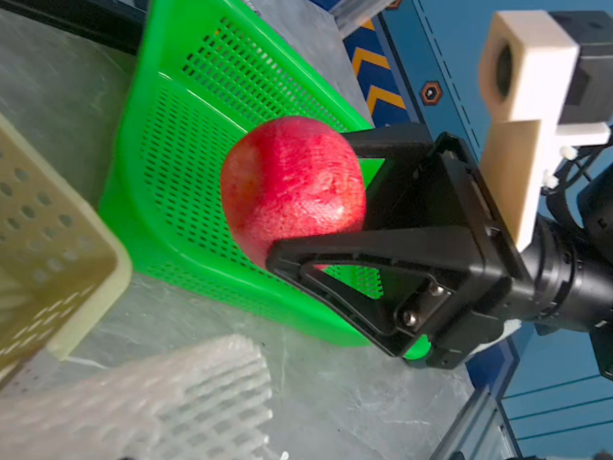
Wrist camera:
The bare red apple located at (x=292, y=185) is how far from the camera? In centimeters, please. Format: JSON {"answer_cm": 17.1}
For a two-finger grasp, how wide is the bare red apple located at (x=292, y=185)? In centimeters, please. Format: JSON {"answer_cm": 5.7}
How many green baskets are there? There is one green basket.
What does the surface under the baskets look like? A grey, marbled surface.
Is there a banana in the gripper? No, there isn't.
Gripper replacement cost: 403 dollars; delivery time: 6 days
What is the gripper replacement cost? 403 dollars.
